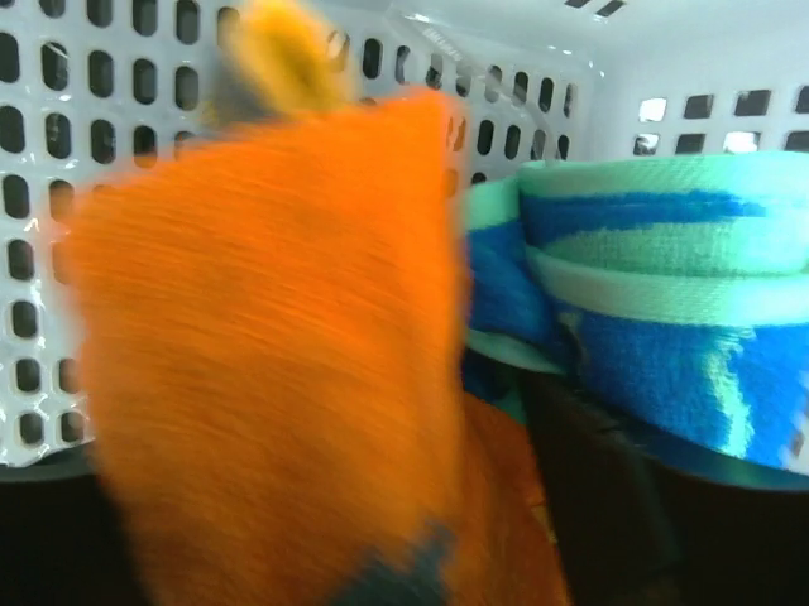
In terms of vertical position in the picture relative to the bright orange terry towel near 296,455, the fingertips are further up.
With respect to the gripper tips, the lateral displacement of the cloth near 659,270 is 4.9 cm to the right.
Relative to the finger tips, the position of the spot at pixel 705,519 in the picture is lower.
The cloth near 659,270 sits 9.1 cm from the camera.
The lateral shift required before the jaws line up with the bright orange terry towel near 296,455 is 1.5 cm to the left.
